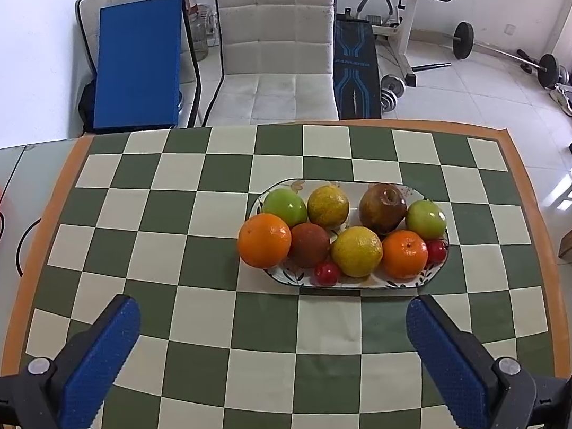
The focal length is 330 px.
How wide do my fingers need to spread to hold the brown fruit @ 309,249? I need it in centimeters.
4.5 cm.
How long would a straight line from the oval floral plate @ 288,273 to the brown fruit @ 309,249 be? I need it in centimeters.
4.8 cm.
